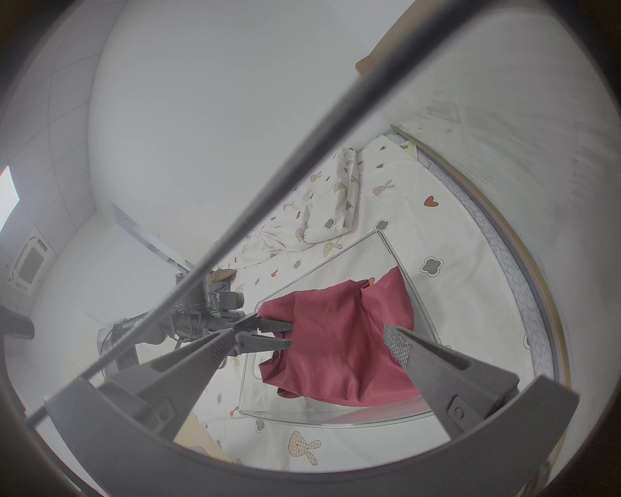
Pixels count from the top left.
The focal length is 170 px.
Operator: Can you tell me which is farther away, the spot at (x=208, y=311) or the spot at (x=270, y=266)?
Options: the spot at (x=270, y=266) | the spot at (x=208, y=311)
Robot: the spot at (x=270, y=266)
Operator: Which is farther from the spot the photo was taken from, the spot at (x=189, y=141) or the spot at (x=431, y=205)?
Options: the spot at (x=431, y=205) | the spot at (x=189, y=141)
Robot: the spot at (x=189, y=141)
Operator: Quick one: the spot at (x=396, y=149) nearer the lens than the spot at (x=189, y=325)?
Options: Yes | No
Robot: No
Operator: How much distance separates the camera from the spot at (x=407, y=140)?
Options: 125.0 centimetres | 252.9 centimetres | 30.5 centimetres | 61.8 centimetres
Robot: 61.8 centimetres
